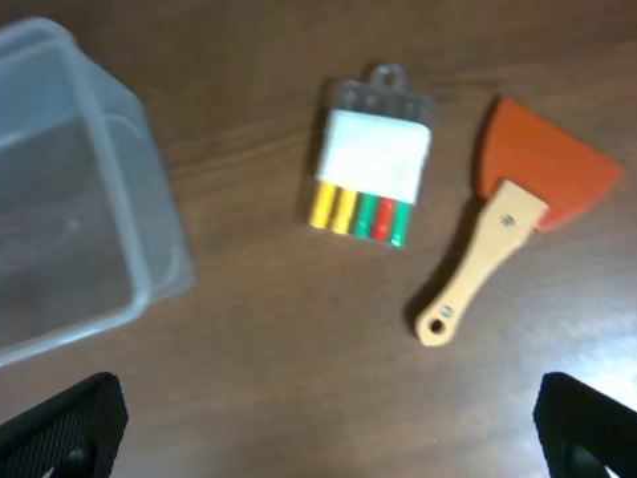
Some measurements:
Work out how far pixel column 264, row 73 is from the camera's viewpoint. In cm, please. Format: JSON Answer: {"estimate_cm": 33.8}
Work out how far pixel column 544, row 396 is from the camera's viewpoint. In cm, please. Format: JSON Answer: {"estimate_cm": 9.0}
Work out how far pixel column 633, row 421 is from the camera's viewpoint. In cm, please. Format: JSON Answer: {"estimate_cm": 6.7}
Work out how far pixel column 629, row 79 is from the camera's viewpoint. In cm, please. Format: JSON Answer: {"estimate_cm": 30.6}
